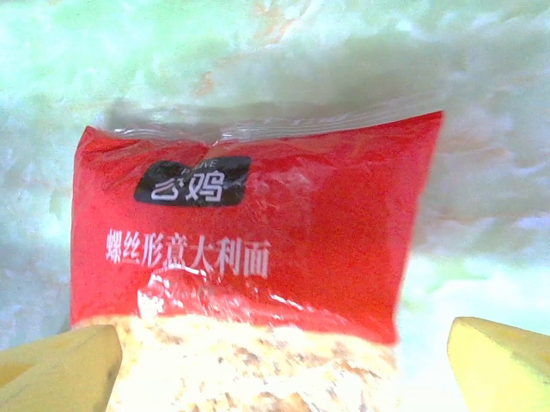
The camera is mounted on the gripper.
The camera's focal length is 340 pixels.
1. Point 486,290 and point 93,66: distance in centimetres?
24.9 centimeters.
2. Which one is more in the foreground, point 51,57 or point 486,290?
Point 486,290.
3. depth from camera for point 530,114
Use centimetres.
15.0 centimeters.
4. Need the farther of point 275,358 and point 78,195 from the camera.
Point 78,195.
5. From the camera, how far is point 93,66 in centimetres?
20.3 centimeters.
